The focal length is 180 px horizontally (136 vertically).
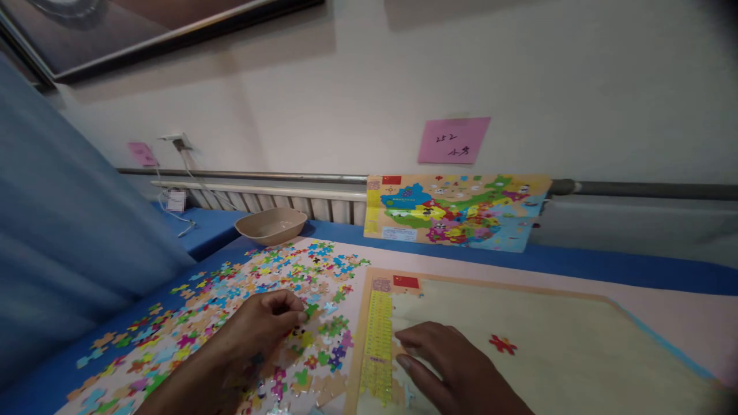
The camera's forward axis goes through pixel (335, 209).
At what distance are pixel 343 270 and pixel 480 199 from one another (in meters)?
0.434

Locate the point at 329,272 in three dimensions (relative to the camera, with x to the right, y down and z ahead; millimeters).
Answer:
(-16, 211, 459)

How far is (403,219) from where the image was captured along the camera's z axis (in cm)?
55.9

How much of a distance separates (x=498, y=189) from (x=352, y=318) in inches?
20.50

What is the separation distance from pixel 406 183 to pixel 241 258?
1.860ft

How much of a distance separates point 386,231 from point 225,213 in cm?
80.0

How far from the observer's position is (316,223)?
0.740m

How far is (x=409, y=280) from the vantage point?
0.414m

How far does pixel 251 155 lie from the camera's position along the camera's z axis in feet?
2.476

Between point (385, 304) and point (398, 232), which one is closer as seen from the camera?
point (385, 304)

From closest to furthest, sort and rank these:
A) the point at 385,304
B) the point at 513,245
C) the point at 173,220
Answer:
the point at 385,304
the point at 513,245
the point at 173,220

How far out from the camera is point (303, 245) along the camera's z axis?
1.900 ft

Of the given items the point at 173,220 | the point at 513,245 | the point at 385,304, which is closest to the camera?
the point at 385,304

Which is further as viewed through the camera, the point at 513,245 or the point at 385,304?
the point at 513,245

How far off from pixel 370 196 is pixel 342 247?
0.746ft

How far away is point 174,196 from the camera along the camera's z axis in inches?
37.87

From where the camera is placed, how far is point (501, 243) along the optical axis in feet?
1.630

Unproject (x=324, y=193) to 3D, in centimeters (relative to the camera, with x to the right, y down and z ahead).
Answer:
(-4.2, -7.7, 64.6)

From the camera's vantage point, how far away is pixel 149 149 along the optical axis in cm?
96.2

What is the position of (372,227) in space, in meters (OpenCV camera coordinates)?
(0.121, 0.079, 0.596)

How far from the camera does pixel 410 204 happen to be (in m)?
0.543

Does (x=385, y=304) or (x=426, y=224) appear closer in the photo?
(x=385, y=304)

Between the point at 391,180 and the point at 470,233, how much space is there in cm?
29.3
